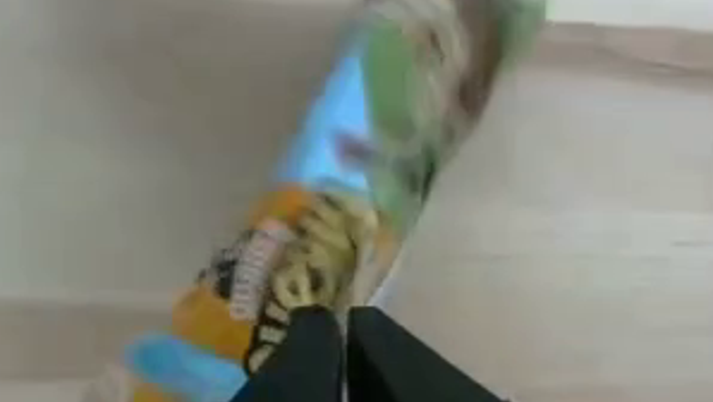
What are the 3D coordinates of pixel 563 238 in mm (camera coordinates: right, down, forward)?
(49, 9, 191)

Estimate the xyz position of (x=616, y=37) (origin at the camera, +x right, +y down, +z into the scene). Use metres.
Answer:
(0.061, -0.039, 0.191)

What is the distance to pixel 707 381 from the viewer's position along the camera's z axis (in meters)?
0.194

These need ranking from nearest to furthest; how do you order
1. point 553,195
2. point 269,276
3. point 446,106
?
point 269,276 → point 446,106 → point 553,195

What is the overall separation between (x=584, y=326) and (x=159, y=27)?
0.407 feet

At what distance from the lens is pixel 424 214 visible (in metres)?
0.188

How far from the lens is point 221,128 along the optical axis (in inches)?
7.23

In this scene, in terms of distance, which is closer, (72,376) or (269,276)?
(269,276)

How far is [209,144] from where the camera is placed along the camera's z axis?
0.183 metres

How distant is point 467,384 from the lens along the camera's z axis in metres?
0.081

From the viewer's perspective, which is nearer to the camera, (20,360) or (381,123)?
(381,123)

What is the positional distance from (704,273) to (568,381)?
41mm

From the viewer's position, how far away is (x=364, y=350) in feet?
0.295

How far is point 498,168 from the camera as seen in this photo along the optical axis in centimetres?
18.9

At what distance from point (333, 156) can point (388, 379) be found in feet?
0.261

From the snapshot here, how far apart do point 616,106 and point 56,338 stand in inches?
5.69

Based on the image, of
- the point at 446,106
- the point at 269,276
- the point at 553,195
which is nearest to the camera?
the point at 269,276

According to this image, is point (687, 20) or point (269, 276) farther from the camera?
point (687, 20)

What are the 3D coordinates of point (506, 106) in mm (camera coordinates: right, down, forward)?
(35, -22, 189)

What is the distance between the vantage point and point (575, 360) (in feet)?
0.627

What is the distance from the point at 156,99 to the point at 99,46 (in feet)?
0.061

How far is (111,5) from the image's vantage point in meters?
0.181

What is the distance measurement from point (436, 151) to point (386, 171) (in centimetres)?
1.5
